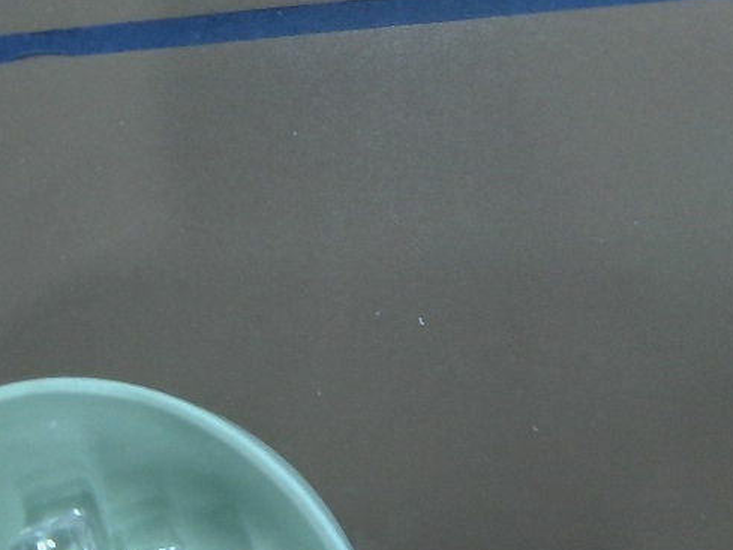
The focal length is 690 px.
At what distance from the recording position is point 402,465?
217 mm

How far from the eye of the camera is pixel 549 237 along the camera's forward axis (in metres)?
0.222

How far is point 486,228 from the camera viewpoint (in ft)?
0.732

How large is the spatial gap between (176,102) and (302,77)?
43 mm

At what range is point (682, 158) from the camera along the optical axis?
0.223 m

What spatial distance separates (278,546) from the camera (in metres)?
0.198

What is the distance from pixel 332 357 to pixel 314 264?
3.1 centimetres

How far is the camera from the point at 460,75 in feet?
0.749

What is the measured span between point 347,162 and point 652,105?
0.097 metres

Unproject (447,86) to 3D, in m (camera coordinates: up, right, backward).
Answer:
(0.061, 0.026, -0.228)

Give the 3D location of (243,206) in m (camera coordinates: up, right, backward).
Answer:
(0.023, -0.040, -0.227)

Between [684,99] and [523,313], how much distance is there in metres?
0.083

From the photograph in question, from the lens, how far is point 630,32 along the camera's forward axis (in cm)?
22.8

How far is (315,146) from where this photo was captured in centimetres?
22.8

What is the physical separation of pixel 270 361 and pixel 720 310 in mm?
140

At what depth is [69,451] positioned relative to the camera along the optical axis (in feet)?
0.619

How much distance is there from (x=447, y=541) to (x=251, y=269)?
10.6 centimetres

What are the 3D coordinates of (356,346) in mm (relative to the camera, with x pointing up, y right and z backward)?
(-23, -3, -221)
